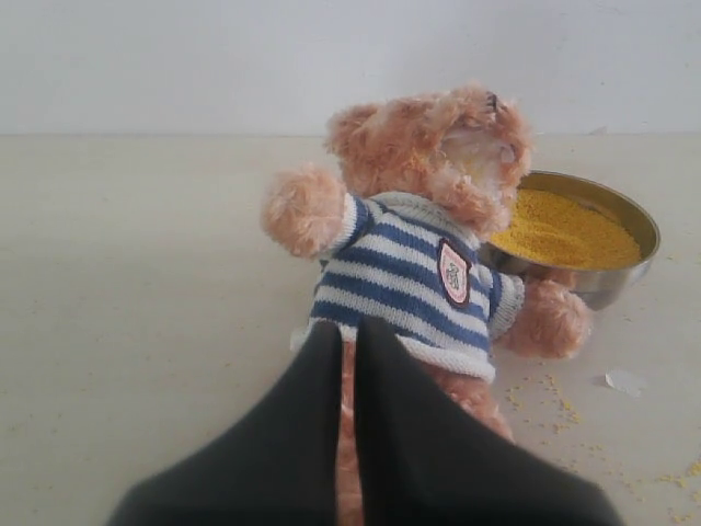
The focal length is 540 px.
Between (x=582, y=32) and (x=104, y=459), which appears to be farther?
(x=582, y=32)

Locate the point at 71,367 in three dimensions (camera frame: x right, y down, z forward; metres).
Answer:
(-0.184, 0.086, 0.362)

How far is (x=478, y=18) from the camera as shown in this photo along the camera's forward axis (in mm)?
608

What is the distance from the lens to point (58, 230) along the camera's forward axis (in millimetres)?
500

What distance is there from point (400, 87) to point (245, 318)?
0.374 metres

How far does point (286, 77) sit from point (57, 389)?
1.394ft

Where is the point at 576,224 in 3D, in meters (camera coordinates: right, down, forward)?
(0.183, -0.012, 0.434)

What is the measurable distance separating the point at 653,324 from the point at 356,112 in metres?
0.270

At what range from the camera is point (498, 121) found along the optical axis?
0.316m

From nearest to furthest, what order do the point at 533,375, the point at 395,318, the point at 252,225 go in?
1. the point at 395,318
2. the point at 533,375
3. the point at 252,225

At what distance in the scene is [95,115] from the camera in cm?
66.2

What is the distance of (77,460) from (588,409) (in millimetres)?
304

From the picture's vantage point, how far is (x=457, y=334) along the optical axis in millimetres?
259

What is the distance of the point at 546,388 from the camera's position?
0.352m

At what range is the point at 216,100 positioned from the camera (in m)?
0.655

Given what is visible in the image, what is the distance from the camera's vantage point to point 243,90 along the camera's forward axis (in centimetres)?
64.8

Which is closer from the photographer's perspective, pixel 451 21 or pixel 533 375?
pixel 533 375

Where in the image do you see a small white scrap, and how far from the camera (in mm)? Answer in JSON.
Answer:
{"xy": [624, 381], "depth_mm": 359}
